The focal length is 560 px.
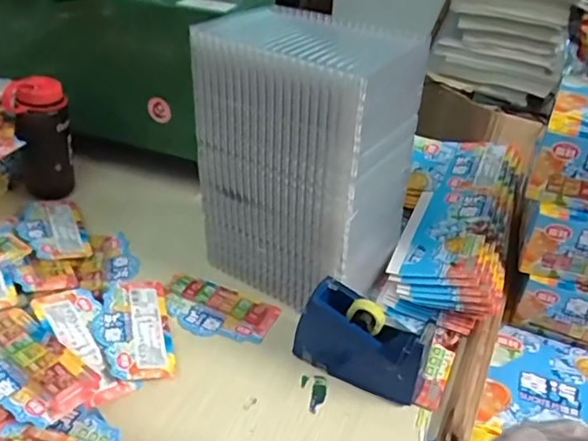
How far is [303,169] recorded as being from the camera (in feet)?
1.80

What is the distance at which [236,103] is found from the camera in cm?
55.7

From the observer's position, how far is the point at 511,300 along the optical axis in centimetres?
77.0

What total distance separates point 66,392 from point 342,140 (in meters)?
0.33

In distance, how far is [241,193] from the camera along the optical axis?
61.6cm

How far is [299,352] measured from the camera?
1.973ft

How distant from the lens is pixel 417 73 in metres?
0.58

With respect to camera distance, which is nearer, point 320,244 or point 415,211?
point 320,244

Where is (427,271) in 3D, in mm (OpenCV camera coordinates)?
(157, 60, 656)

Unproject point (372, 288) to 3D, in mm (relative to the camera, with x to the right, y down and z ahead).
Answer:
(97, 84, 692)

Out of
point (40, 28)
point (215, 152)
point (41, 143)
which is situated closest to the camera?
point (215, 152)

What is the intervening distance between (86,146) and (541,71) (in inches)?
63.85

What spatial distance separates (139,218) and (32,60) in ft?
1.21

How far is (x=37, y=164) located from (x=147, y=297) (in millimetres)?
281

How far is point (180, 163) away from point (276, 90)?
360 millimetres

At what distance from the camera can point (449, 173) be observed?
847mm

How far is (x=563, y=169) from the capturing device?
1.996ft

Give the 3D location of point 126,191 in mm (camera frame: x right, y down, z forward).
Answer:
(-259, -44, 862)

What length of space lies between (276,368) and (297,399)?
0.153 ft

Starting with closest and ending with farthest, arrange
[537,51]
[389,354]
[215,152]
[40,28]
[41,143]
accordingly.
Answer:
[389,354]
[215,152]
[41,143]
[40,28]
[537,51]

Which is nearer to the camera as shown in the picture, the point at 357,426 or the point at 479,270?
the point at 357,426

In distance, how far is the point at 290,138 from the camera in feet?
1.78
